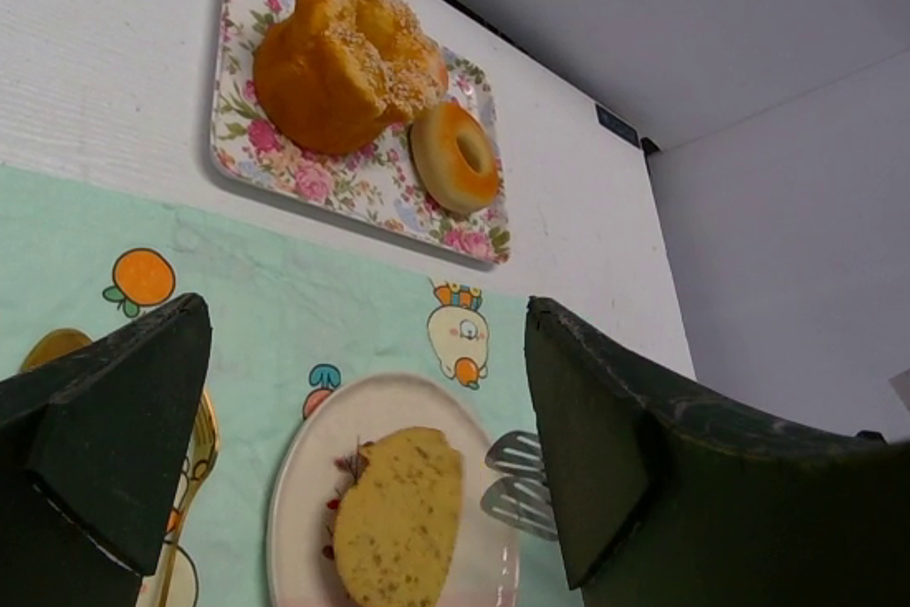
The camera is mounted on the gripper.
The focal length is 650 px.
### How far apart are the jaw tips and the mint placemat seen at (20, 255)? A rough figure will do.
10 inches

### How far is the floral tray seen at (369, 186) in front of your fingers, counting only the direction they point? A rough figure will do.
11 inches

